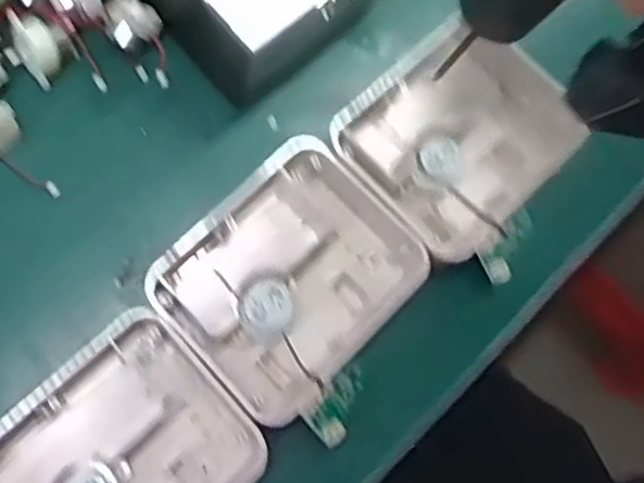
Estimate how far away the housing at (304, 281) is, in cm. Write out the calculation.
Edges: (206, 363), (380, 200)
True size ≈ 13.1 cm
Apparent size = √((380 - 206)² + (363 - 200)²) = 238 px
Focal length ≈ 730 px
Distance = focal length × true size / apparent size = 730 × 13.1 / 238 = 40.2 cm
